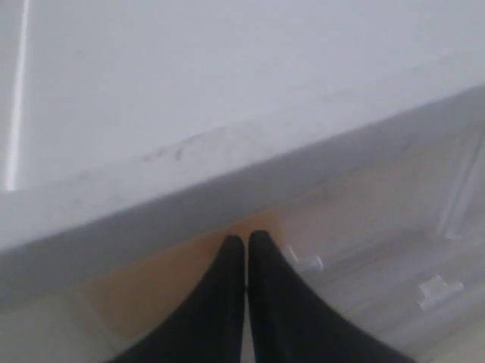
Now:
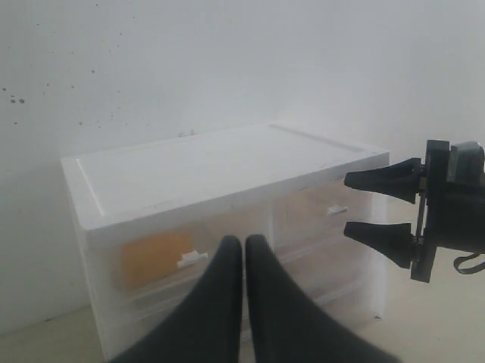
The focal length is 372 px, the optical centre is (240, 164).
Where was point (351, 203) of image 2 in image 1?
out of view
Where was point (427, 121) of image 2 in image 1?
out of view
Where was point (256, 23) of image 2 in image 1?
out of view
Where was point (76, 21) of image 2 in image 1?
out of view
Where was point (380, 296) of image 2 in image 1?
out of view
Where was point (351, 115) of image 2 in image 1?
out of view
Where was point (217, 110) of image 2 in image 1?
out of view
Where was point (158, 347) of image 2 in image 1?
on the gripper
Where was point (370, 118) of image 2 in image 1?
out of view
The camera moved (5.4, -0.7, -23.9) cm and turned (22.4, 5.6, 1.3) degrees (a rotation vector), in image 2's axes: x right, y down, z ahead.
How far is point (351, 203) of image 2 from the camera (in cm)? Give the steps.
Same point in image 1: out of view, so can't triangulate
Depth ≈ 45.7 cm
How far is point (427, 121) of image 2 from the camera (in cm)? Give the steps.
Same point in image 1: out of view, so can't triangulate
Depth ≈ 82.7 cm
